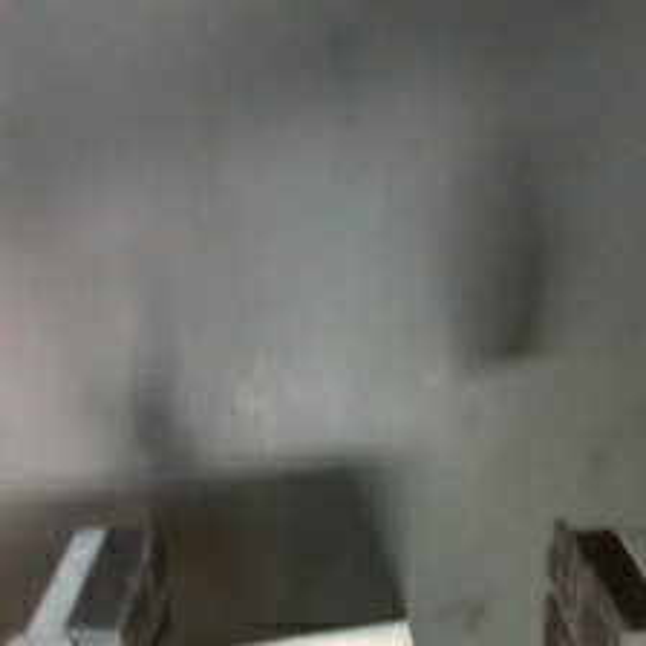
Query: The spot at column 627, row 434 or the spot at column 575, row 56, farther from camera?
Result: The spot at column 627, row 434.
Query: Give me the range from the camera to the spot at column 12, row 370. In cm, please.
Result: Roughly 7.9cm.
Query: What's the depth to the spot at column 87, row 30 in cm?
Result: Roughly 6.5cm.
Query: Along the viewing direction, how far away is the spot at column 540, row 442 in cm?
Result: Roughly 10.2cm.
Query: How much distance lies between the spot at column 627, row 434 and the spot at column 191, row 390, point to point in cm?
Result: Roughly 9.6cm.
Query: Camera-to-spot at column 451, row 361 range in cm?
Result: Roughly 9.2cm.
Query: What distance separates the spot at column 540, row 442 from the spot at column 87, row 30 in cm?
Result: Roughly 9.7cm.
